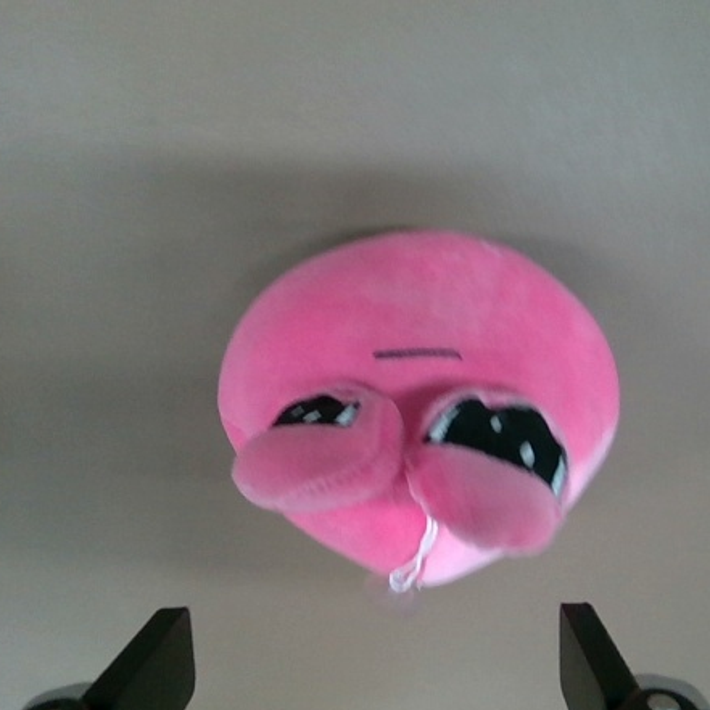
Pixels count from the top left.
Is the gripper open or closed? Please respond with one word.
Open

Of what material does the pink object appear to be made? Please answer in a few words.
Soft plush fabric

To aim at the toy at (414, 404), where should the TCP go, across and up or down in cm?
1.0 cm right / 4.4 cm up

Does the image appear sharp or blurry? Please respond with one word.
Blurry

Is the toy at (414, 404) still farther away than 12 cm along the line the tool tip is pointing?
No

